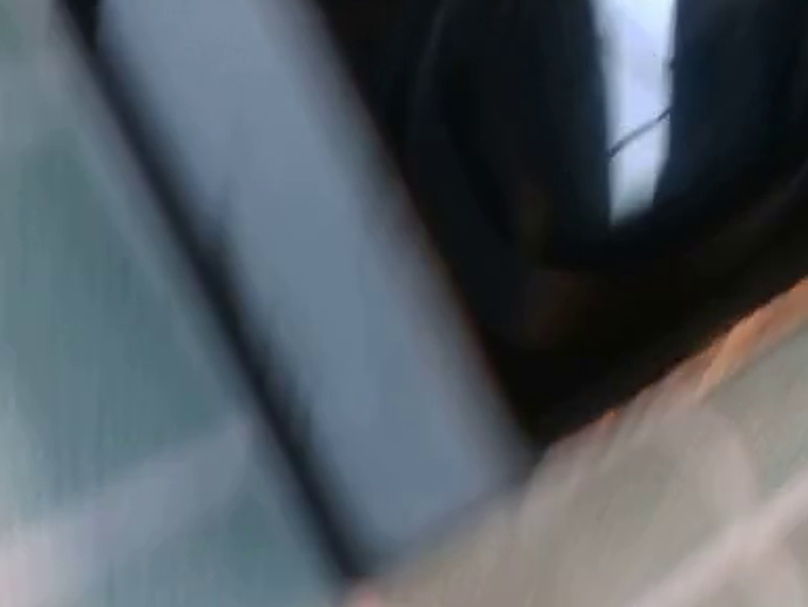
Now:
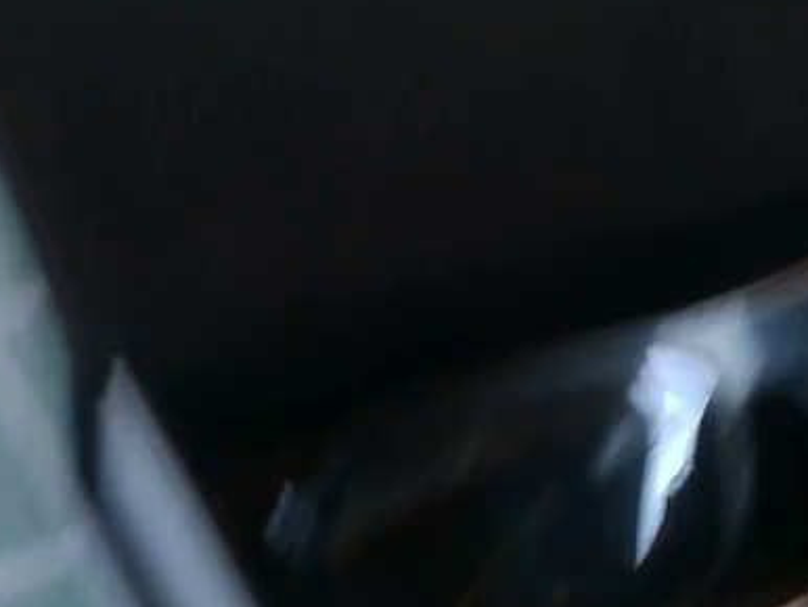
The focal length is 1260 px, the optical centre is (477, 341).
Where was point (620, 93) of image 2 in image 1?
out of view
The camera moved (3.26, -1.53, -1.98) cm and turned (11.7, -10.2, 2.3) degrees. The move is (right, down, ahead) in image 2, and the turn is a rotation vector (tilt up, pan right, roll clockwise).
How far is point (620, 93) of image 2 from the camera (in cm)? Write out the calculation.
In image 1: out of view, so can't triangulate
Depth by eye ≈ 17.7 cm
